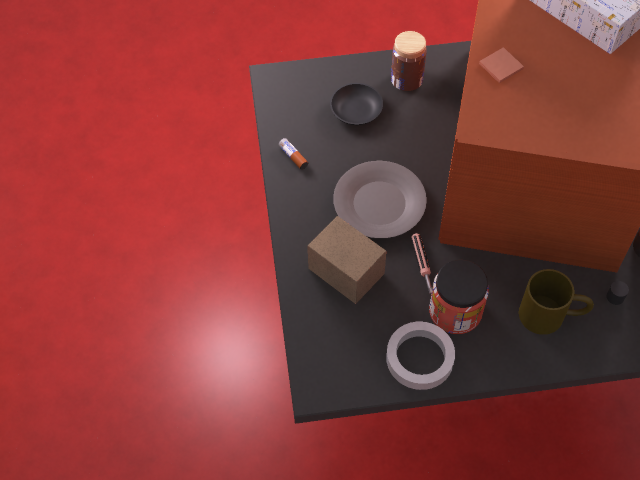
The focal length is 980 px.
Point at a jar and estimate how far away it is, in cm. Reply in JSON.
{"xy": [408, 61], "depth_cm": 174.5}
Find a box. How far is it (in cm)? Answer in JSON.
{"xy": [346, 259], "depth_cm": 154.8}
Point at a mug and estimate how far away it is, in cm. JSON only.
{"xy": [549, 295], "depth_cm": 158.2}
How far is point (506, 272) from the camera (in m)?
1.618
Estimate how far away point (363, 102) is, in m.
1.802
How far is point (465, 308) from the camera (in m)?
1.488
